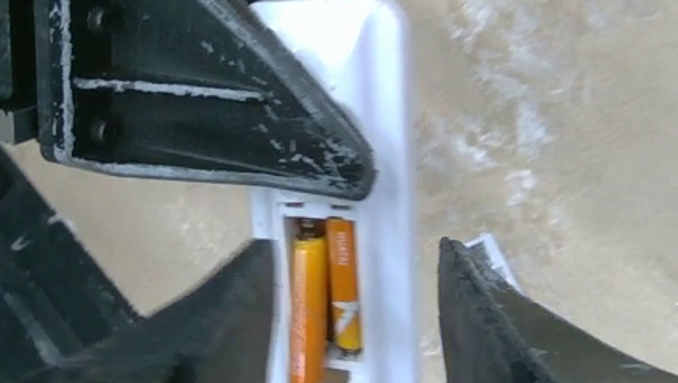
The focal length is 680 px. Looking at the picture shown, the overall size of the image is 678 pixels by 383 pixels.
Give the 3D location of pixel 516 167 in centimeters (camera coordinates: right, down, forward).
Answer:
(9.8, -1.3, 37.1)

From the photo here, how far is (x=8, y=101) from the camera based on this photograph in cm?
17.4

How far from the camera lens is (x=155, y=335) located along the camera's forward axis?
90mm

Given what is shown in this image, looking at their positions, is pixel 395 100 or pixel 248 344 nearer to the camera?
pixel 248 344

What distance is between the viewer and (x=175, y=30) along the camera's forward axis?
0.570 feet

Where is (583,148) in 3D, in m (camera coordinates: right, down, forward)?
(0.133, -0.023, 0.363)

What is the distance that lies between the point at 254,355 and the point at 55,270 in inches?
14.44

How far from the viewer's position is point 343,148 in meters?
0.173

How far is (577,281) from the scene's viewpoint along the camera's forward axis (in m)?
0.361

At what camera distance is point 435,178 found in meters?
0.382

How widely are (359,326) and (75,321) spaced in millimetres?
289

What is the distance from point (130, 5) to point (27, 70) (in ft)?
0.104

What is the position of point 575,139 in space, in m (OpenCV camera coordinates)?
(0.129, -0.028, 0.364)

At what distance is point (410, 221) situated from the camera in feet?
0.628

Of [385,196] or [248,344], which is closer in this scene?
[248,344]

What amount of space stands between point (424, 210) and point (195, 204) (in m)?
0.139

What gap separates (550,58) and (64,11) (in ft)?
0.909

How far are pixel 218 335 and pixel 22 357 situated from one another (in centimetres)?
40.2

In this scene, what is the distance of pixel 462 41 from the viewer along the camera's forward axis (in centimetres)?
38.1

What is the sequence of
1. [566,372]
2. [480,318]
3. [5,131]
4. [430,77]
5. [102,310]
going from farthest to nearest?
[102,310] → [430,77] → [5,131] → [480,318] → [566,372]

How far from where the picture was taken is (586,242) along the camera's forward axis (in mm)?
360

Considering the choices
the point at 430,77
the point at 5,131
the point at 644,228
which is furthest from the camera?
the point at 430,77

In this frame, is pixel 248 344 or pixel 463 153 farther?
pixel 463 153
